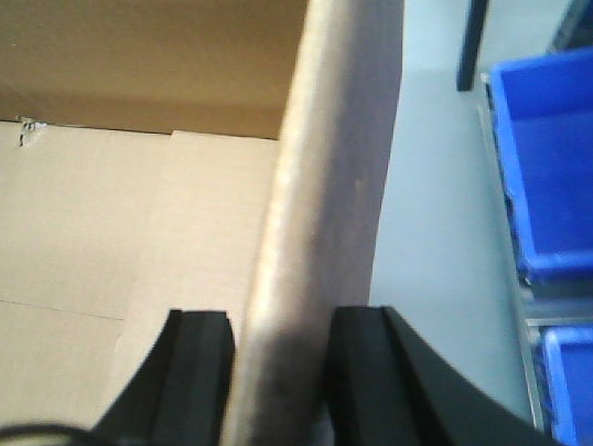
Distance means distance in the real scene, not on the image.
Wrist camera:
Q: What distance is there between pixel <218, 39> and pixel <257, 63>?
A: roughly 29 mm
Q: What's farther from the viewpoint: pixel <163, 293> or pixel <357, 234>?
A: pixel <163, 293>
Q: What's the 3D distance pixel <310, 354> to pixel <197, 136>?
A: roughly 264 mm
